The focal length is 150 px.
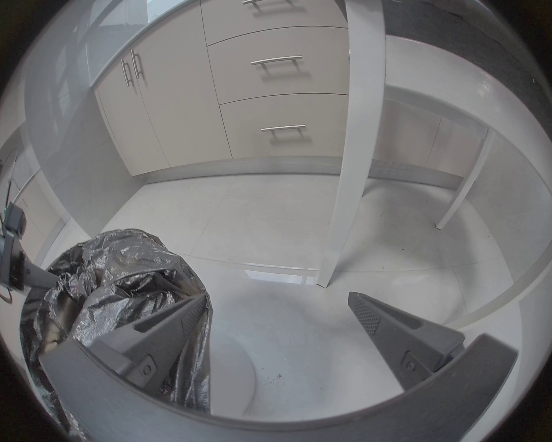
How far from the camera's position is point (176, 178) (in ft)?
2.558

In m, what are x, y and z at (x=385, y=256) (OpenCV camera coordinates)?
(0.295, 0.093, 0.338)

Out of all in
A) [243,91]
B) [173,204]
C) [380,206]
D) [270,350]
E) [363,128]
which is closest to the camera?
[363,128]

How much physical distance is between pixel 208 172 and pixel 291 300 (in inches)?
28.28

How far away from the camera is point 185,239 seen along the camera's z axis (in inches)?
17.64

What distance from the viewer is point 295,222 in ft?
1.495

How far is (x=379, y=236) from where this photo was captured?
0.384 m

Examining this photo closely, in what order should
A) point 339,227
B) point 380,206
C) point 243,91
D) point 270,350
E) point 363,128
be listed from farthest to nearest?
point 380,206 → point 243,91 → point 270,350 → point 339,227 → point 363,128

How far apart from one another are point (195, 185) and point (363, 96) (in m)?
0.784

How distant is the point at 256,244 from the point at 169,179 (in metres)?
0.791

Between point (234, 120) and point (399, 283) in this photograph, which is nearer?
point (399, 283)

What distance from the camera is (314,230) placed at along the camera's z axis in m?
0.428

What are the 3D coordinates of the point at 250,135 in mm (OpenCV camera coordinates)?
(-95, -325, 510)

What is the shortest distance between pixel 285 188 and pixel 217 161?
359 millimetres

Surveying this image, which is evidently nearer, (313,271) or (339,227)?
(339,227)

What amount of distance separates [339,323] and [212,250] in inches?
14.72

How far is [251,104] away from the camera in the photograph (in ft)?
1.390

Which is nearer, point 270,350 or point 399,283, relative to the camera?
point 270,350

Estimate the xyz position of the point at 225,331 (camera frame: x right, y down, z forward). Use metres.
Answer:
(-0.106, 0.229, 0.259)

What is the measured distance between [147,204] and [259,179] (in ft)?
2.057

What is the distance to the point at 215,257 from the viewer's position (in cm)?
39.3

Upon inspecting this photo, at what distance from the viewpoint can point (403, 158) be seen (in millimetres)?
448

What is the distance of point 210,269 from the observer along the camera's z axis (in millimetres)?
367
